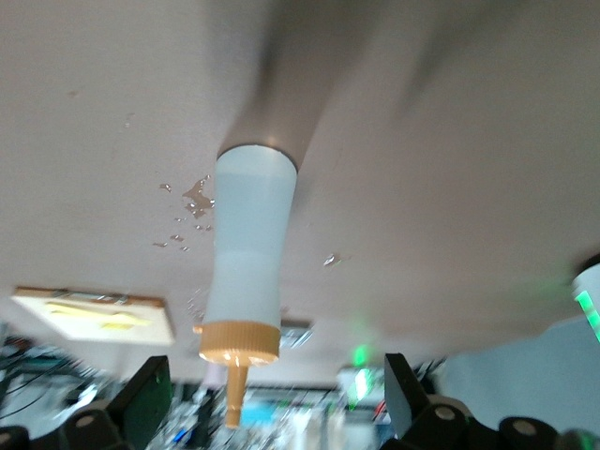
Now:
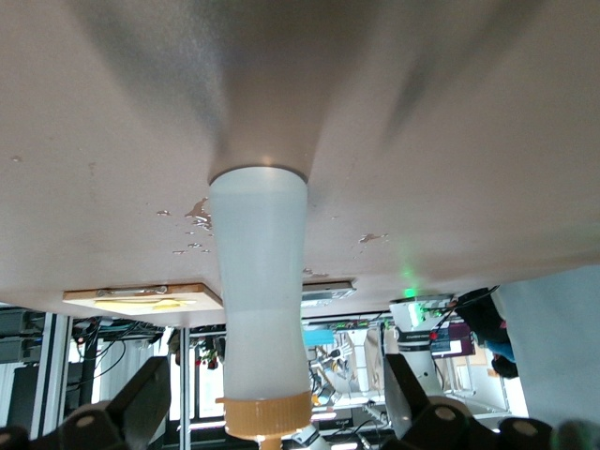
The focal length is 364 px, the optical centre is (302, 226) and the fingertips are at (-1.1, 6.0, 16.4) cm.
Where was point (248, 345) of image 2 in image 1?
[234, 278]
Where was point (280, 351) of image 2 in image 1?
[261, 287]
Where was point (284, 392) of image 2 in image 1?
[259, 319]
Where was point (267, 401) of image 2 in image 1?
[243, 322]
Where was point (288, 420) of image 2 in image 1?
[258, 344]
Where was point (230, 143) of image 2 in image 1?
[246, 116]
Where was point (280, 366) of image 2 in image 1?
[259, 300]
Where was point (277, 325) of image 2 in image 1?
[260, 267]
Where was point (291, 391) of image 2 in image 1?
[265, 320]
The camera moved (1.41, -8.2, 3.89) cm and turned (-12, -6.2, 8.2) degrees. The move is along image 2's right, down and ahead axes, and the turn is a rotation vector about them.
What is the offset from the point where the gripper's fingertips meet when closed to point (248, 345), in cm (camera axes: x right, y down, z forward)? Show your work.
Same point in image 1: (234, 278)
Lens distortion: small
Corrected for the turn = (234, 278) rotated by (12, 6.2, -8.2) degrees = (277, 208)
Shift in y = 208 - 345 = -137 px
Pixels from centre = 208 - 226 = -18 px
Depth = (focal length * move down - pixels from centre * move ahead) / shift = (364 * (-8.2) - (-18) * 3.89) / (-137) = (-2984.8 - (-70.02)) / (-137) = -2914.78 / (-137) = 21.3 cm
Right of the camera = (x - centre x) * depth / focal length = (248 - 302) * 21.3 / 364 = -3.2 cm
Down from the camera = (y - centre y) * depth / focal length = (345 - 226) * 21.3 / 364 = 7.0 cm
Offset = (right, down, depth) - fingertips = (-3.2, 7.0, 21.3) - (-1.1, 6.0, 16.4) = (-2.1, 1.0, 4.9) cm
Between the fingers? no
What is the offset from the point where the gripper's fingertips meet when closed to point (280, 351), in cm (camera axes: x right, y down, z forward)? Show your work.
Same point in image 1: (261, 287)
Lens distortion: small
Corrected for the turn = (261, 287) rotated by (12, 6.2, -8.2) degrees = (304, 213)
Shift in y = 213 - 351 = -138 px
Pixels from centre = 213 - 226 = -13 px
Depth = (focal length * move down - pixels from centre * move ahead) / shift = (364 * (-8.2) - (-13) * 3.89) / (-138) = (-2984.8 - (-50.57)) / (-138) = -2934.23 / (-138) = 21.3 cm
Right of the camera = (x - centre x) * depth / focal length = (280 - 302) * 21.3 / 364 = -1.3 cm
Down from the camera = (y - centre y) * depth / focal length = (351 - 226) * 21.3 / 364 = 7.3 cm
Offset = (right, down, depth) - fingertips = (-1.3, 7.3, 21.3) - (-1.1, 6.0, 16.4) = (-0.2, 1.3, 4.9) cm
Between the fingers? no
